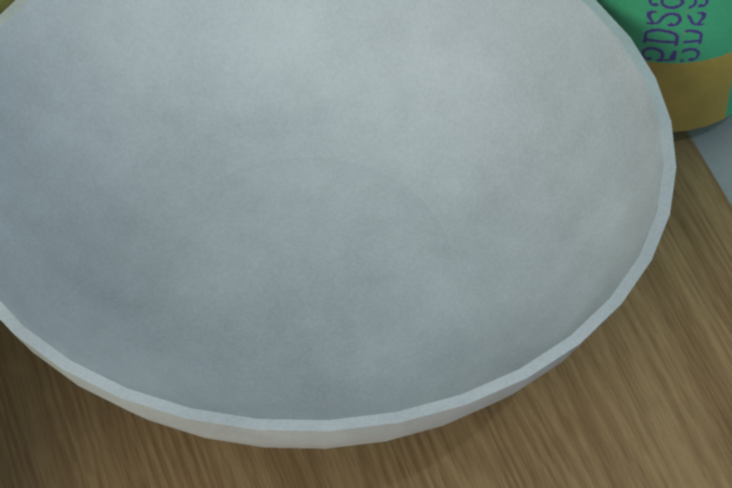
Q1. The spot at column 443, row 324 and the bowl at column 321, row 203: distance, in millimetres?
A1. about 52 millimeters

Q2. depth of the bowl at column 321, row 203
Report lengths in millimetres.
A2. about 602 millimeters

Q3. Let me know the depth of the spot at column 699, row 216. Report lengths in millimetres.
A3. about 607 millimeters

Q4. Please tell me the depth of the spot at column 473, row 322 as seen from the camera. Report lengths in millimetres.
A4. about 574 millimeters

